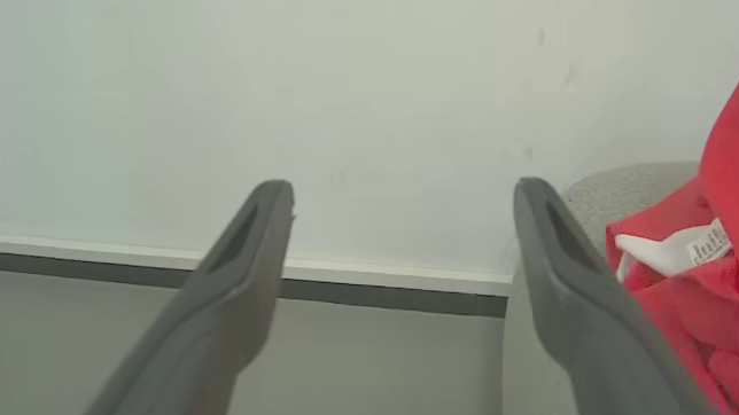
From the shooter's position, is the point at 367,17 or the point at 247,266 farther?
the point at 367,17

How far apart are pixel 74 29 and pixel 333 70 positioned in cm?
28.6

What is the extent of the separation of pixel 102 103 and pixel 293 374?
39.0cm

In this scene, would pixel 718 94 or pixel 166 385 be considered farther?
pixel 718 94

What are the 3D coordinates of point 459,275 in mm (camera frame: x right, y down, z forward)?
(112, 86, 695)

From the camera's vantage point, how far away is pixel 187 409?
0.240ft

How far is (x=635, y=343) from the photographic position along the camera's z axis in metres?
0.07

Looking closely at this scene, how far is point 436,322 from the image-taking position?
74.0 cm

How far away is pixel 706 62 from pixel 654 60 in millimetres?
47

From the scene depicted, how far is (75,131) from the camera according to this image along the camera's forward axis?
2.274ft

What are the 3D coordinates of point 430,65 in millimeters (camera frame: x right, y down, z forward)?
(61, -142, 548)

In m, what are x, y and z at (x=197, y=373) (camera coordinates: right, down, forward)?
(-0.023, 0.022, 0.077)

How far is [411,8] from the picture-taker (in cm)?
51.9

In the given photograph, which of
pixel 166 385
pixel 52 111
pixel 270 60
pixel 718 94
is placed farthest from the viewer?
pixel 52 111

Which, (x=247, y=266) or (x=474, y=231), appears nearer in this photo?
(x=247, y=266)

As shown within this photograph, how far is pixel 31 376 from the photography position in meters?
0.72

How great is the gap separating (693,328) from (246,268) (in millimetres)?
229

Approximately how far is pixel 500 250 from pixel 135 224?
18.77 inches

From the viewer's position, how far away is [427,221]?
0.66 metres

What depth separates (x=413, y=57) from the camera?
0.55m

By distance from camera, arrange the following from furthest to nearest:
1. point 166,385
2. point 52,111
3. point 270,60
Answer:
1. point 52,111
2. point 270,60
3. point 166,385

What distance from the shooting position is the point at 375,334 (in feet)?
2.41

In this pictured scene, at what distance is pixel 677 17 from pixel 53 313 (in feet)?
2.79
